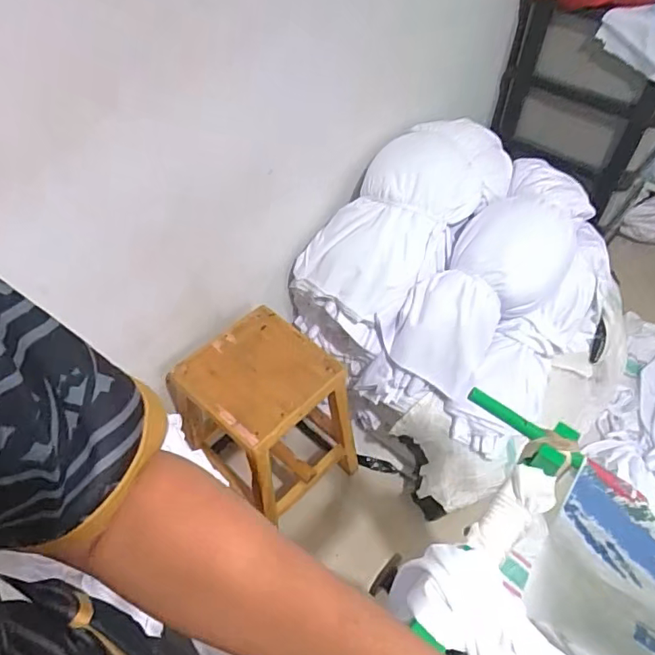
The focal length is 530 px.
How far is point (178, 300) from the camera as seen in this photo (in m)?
1.08

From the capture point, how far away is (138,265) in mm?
969

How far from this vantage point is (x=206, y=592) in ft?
1.00

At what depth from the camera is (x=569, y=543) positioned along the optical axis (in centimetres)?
71.9

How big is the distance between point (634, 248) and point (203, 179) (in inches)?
75.52

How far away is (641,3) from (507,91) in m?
0.44

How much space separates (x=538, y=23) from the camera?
153.0cm

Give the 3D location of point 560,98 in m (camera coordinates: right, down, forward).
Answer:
(0.723, -0.712, 1.640)

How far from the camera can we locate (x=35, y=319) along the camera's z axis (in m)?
0.27

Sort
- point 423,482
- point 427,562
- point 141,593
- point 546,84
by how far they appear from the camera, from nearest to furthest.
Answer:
point 141,593
point 427,562
point 423,482
point 546,84

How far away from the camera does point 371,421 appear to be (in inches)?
61.90

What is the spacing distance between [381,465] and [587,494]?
93.2 cm

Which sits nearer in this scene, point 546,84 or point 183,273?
point 183,273

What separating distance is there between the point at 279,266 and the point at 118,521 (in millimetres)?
1162

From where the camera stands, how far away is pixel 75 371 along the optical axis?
29.0cm

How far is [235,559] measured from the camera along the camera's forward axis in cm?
30.4

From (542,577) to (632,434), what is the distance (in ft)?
3.08

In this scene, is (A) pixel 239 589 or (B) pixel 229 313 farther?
(B) pixel 229 313

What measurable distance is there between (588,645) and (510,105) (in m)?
1.55

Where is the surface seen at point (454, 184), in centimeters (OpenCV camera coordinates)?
(30.9, -34.9, 128.9)

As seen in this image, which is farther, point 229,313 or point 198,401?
point 229,313

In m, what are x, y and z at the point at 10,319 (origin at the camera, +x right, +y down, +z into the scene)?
(-0.154, -0.004, 0.256)

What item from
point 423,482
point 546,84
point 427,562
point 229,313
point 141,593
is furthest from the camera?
point 546,84
